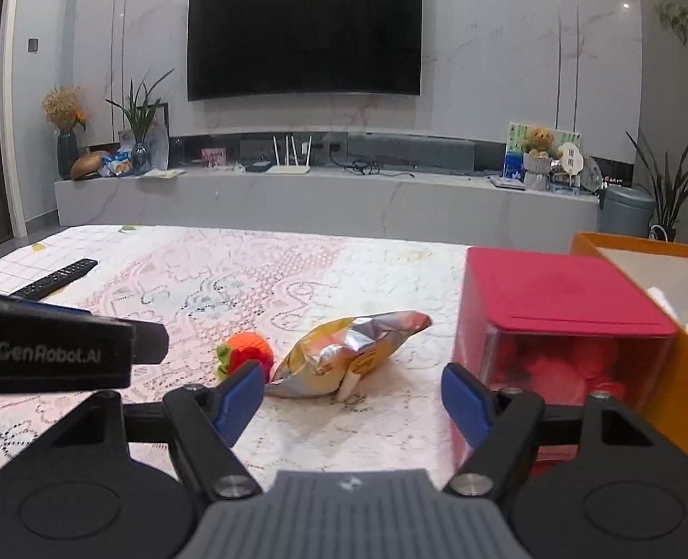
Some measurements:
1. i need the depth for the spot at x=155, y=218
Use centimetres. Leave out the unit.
198.7
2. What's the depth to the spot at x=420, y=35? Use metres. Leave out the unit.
1.532
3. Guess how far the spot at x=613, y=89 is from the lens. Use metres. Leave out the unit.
1.493
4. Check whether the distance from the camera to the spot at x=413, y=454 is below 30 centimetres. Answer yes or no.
yes
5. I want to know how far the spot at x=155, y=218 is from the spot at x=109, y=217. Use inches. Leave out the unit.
14.0
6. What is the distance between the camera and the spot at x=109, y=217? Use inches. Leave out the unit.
80.5
